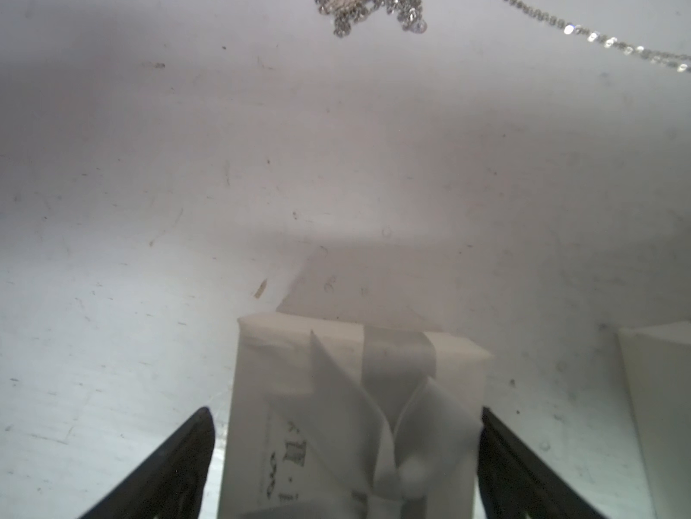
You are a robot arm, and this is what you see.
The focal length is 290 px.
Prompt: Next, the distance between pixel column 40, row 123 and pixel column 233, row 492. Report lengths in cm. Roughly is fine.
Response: about 17cm

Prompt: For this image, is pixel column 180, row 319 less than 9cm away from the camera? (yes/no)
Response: no

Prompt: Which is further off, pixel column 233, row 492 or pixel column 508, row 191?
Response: pixel column 508, row 191

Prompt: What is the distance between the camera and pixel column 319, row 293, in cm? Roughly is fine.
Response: about 12cm

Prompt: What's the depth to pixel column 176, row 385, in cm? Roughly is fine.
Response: about 12cm

